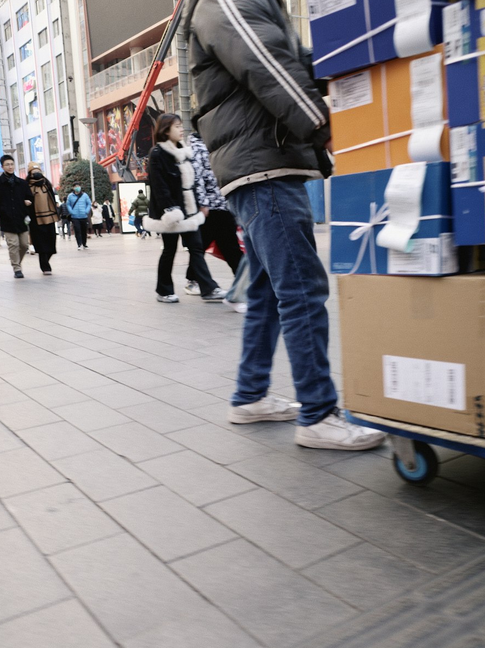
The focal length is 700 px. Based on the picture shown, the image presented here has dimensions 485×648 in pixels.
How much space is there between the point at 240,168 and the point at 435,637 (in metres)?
1.75

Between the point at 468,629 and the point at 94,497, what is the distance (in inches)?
52.5

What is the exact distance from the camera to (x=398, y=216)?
2053 mm

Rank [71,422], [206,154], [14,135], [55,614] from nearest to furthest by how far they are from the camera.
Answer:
1. [55,614]
2. [71,422]
3. [206,154]
4. [14,135]

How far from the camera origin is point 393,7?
194 centimetres

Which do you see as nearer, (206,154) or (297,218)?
(297,218)

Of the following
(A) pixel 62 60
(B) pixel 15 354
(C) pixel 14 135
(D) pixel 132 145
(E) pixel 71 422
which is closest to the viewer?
(E) pixel 71 422

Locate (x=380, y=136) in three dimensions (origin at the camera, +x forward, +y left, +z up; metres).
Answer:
(2.10, -0.42, 0.57)

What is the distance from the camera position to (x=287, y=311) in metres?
2.75

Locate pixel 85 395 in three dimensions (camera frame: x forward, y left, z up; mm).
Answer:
(3816, 856, -387)

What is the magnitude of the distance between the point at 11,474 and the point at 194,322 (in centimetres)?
337

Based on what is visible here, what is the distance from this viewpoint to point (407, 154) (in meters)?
2.04

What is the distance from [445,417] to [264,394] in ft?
4.01

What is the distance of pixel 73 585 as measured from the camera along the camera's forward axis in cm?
191

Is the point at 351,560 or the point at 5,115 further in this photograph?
the point at 5,115

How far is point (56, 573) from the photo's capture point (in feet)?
6.46

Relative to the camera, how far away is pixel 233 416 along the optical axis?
10.5 ft

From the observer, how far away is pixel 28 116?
6093 centimetres

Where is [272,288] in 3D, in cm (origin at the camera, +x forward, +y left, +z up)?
(294, -13, 15)

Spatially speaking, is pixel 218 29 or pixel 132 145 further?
pixel 132 145

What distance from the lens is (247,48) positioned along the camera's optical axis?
2.43 metres

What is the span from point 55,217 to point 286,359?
841cm

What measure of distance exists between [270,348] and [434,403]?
111cm
